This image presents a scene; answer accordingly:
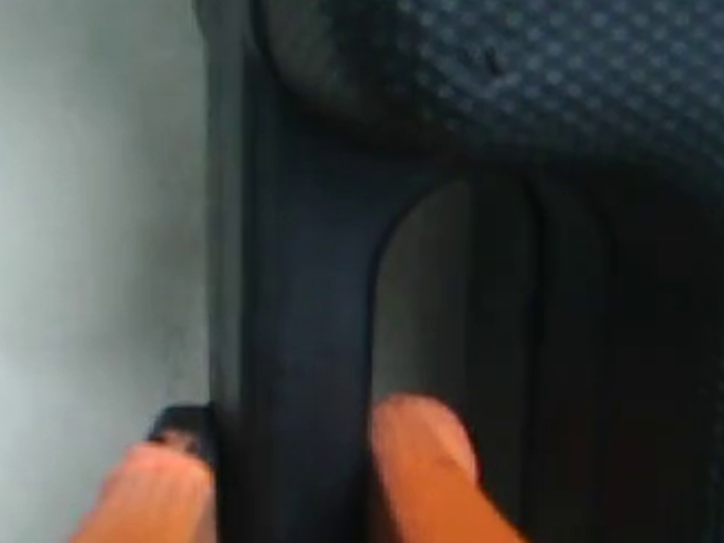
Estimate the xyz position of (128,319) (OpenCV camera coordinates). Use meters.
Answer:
(-0.036, 0.007, 0.167)

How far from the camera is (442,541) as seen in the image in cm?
9.1

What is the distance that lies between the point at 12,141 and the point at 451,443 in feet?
0.28

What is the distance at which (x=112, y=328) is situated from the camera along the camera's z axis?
0.17 meters

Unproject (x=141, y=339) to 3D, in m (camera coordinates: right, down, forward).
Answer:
(-0.034, 0.010, 0.169)

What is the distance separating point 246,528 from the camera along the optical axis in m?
0.10

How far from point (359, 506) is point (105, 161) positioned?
78 millimetres

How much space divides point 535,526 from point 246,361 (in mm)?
48

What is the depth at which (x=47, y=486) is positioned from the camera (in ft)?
0.56

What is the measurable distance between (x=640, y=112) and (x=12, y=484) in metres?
0.12

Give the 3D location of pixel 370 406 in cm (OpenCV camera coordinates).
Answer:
(0.1, 1.2, 10.4)

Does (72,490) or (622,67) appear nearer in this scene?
(622,67)

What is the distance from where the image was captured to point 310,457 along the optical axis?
10.2 cm

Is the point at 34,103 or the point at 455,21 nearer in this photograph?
the point at 455,21

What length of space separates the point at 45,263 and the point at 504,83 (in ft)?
0.32

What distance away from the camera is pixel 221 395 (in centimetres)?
11.0

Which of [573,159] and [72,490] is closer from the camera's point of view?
[573,159]

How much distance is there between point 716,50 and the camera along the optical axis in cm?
9.2

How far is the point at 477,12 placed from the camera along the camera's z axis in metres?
0.09

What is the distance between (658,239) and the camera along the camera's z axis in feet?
0.35

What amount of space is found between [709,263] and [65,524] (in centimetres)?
11.3
